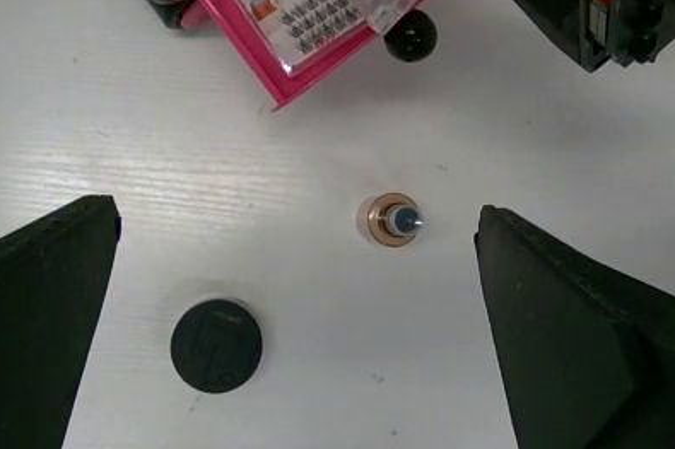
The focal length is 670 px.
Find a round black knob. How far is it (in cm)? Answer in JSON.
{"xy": [412, 40], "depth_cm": 37.3}
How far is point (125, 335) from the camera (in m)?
0.47
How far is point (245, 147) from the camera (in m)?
0.50
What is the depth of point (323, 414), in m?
0.48
